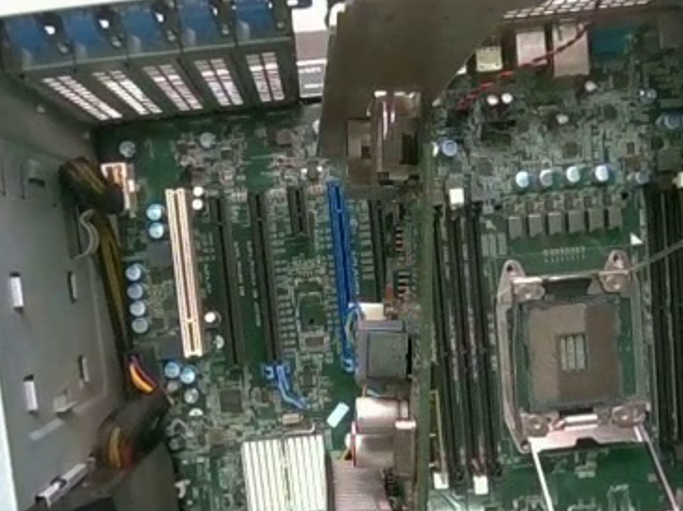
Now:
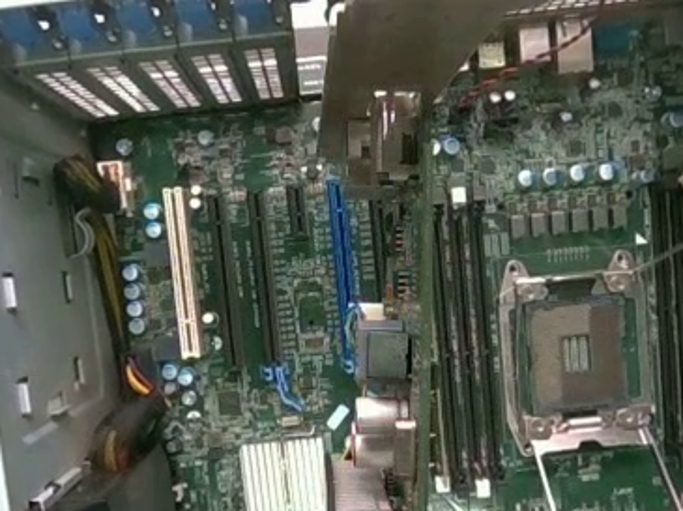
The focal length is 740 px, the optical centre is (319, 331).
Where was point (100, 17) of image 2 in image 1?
[105, 23]
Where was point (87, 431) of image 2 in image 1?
[91, 428]
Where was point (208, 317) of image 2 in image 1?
[210, 316]
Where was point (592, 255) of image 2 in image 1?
[588, 255]
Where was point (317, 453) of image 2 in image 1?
[317, 451]
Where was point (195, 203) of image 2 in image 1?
[197, 204]
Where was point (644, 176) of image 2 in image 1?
[639, 178]
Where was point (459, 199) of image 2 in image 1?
[457, 200]
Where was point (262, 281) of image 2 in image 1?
[263, 281]
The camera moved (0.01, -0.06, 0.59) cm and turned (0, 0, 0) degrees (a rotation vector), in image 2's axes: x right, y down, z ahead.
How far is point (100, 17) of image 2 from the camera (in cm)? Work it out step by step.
Match in image 1: (105, 23)
Lens distortion: small
Corrected for the turn = (105, 23) rotated by (0, 0, 0) degrees = (105, 23)
Shift in y = 23 - 17 = 6 px, too small to triangulate
Estimated depth ≈ 25.8 cm
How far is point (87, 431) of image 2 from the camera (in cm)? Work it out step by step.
Match in image 1: (91, 428)
Lens distortion: small
Corrected for the turn = (91, 428) rotated by (0, 0, 0) degrees = (91, 428)
Shift in x = 91 - 87 = 4 px, too small to triangulate
Estimated depth ≈ 32.8 cm
